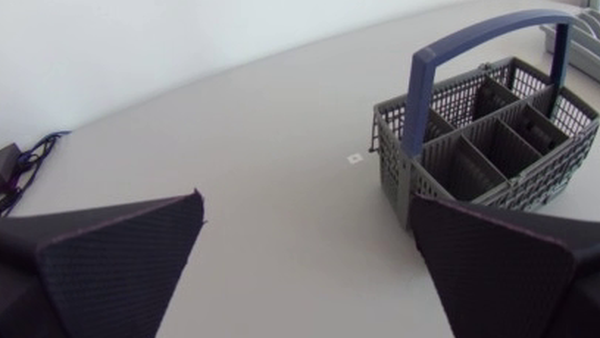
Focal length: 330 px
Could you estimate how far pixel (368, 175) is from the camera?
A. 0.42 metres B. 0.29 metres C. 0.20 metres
A

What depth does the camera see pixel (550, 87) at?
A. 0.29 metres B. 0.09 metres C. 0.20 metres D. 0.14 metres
A

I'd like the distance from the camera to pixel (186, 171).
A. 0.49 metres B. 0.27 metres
A

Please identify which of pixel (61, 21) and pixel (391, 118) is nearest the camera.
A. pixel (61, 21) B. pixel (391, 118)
B

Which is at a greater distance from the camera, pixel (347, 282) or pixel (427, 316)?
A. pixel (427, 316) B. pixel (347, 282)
B

